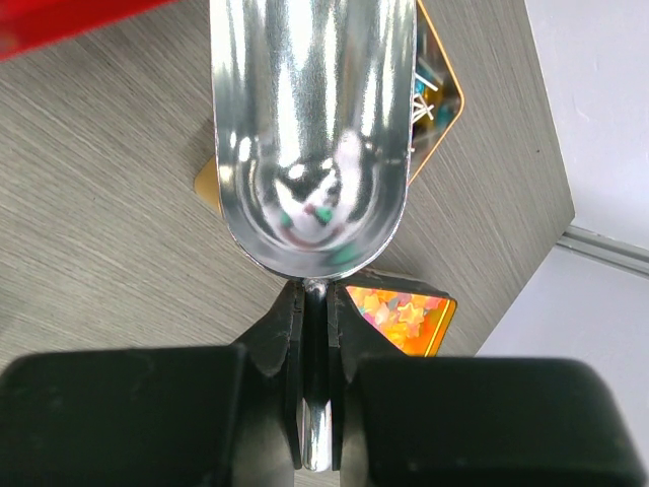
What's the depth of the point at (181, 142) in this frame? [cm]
25.3 cm.
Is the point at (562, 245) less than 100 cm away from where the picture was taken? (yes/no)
Yes
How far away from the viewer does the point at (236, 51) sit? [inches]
I'd estimate 4.4 in.
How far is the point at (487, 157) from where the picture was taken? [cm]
About 43.5 cm.
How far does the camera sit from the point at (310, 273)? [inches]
Looks like 4.9 in.
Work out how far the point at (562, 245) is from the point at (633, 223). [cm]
It comes to 11.1 cm.
